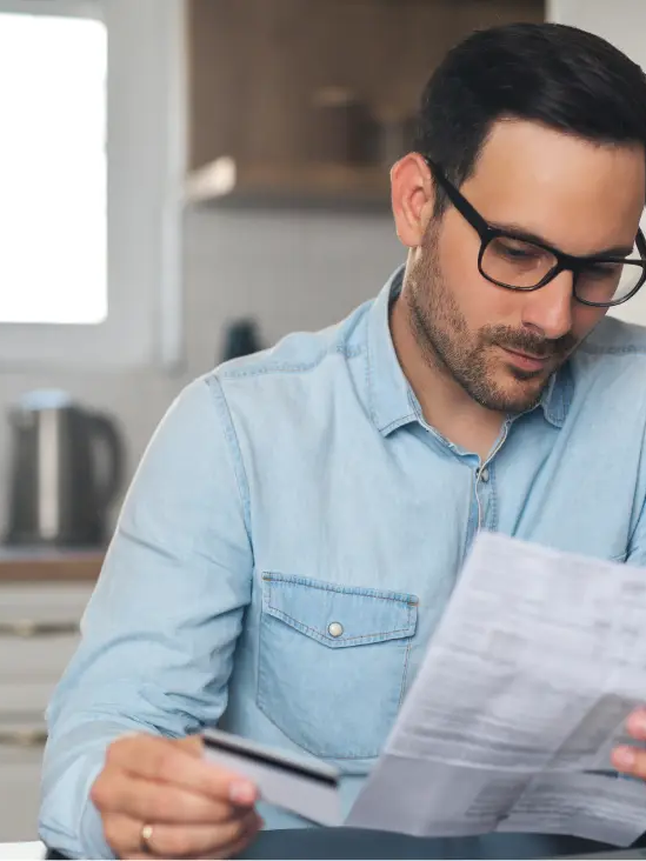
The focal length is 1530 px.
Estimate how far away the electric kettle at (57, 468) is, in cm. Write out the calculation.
Opposite edges: (60, 391), (60, 547)
Physical size ≈ 33.2 cm
Apparent size = 547 - 391 = 156 px
Distance from the camera = focal length * physical size / apparent size = 1530 * 33.2 / 156 = 325.6 cm
